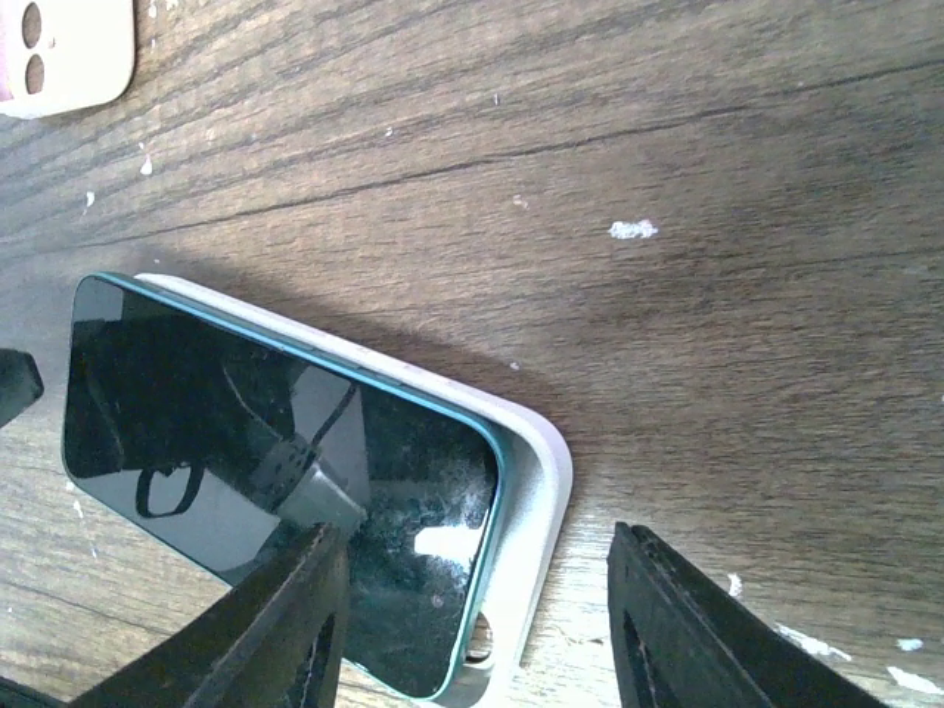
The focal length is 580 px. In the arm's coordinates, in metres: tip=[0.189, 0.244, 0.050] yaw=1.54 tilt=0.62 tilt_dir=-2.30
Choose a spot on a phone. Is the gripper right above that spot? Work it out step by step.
Phone: pixel (224, 434)
Spot straight below the gripper: (543, 512)
Gap right in the image ≈ -0.085 m
Gap up in the image ≈ 0.009 m
Image right, in the arm's axes = (cos(yaw), sin(yaw)) = (cos(1.54), sin(1.54)) = (0.031, 1.000)
Image up, in the arm's axes = (-sin(yaw), cos(yaw)) = (-1.000, 0.031)
Move = gap right · image right + gap up · image up = -0.085 · (0.031, 1.000) + 0.009 · (-1.000, 0.031) = (-0.012, -0.085) m
Target = tip + move = (0.189, 0.244) + (-0.012, -0.085) = (0.177, 0.159) m
Distance to move = √((-0.012)² + (-0.085)²) = 0.086 m
Lined up (within 0.02 m)? 0.086 ≥ 0.02, so no
